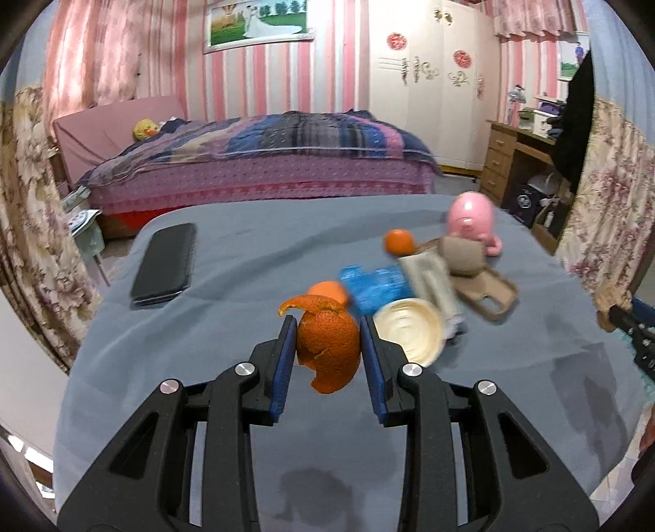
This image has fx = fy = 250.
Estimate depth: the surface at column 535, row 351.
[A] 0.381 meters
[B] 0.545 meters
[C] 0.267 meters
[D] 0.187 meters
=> D
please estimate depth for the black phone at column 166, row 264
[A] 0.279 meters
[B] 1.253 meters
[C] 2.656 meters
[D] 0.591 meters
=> A
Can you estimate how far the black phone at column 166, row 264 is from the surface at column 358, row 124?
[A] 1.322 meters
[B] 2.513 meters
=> A
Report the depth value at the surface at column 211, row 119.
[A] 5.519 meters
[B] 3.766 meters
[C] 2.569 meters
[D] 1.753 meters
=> C
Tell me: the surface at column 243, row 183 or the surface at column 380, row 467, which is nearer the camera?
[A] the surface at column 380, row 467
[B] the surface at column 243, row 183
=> A
